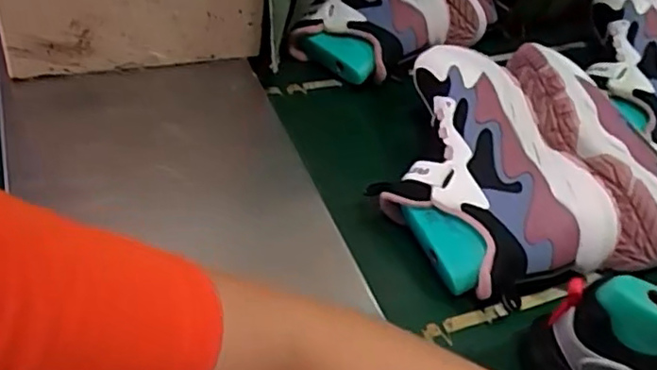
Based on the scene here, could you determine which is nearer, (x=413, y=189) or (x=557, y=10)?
(x=413, y=189)

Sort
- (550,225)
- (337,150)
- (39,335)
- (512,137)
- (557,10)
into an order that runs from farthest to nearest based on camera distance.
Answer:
(557,10) → (337,150) → (512,137) → (550,225) → (39,335)

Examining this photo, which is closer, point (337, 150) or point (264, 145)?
point (264, 145)

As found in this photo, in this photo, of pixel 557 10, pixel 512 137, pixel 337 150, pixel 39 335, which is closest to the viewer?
pixel 39 335

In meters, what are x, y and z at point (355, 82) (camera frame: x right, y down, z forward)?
(0.029, -0.112, 0.679)

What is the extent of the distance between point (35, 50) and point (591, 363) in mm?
515

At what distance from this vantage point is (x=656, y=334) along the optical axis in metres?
0.409

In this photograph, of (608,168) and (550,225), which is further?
(608,168)

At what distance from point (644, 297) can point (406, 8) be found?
1.374ft

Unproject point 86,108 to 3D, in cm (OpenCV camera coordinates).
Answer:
(-22.9, -7.3, 59.0)

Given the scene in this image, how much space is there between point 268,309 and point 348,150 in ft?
1.327

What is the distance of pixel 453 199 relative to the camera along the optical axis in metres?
0.522

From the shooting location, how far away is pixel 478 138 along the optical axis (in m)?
0.549

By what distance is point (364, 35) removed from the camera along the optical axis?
682 mm

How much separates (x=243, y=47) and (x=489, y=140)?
10.50 inches

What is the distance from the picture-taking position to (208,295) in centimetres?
27.2

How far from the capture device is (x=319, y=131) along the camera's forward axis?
0.684 m

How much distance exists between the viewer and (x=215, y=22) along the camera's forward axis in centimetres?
61.2

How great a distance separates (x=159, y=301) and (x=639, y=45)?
0.666m

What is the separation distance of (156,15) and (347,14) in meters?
0.213

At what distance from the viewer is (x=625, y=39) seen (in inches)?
28.83

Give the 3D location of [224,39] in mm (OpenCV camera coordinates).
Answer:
(-105, -146, 626)

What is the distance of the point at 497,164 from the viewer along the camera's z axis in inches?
20.77
